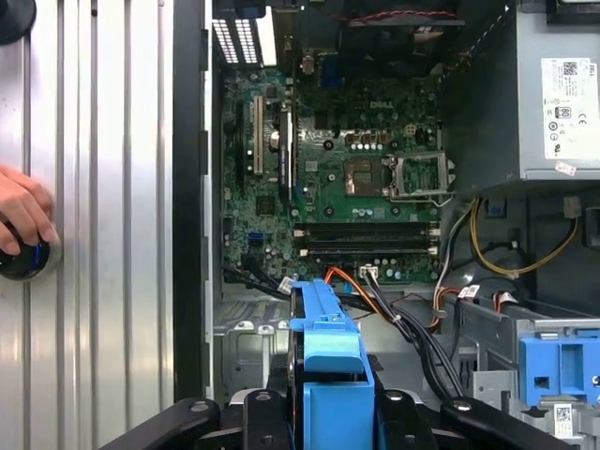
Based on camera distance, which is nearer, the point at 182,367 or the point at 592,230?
the point at 182,367

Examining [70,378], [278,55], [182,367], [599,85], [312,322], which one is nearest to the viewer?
[312,322]

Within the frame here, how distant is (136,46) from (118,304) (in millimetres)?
307

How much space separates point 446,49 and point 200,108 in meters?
0.217

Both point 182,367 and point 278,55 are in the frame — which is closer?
point 182,367

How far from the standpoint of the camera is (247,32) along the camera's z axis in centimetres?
34.6

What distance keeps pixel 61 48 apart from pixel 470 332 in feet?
1.808

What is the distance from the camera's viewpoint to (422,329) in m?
0.358

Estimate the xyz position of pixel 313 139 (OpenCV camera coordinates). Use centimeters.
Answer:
(1.8, -10.2, 42.1)

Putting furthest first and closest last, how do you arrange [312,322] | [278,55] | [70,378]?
1. [70,378]
2. [278,55]
3. [312,322]

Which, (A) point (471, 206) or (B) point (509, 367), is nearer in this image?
(B) point (509, 367)

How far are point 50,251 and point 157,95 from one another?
21.8 cm

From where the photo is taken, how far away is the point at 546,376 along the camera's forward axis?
26.6 centimetres

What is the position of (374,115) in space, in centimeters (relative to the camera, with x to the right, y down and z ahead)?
(8.7, -12.9, 42.1)

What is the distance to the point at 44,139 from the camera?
438mm

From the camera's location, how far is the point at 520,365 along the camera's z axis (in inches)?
10.64

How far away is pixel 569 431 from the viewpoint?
27.0 centimetres

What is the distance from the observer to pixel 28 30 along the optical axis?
0.441 meters

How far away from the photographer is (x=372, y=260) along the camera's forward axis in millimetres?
407

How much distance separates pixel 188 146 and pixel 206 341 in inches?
5.47

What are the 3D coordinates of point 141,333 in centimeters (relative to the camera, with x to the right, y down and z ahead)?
(-18.3, 12.1, 43.2)

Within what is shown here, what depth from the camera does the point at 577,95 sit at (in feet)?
0.921

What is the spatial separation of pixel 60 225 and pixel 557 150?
505 millimetres
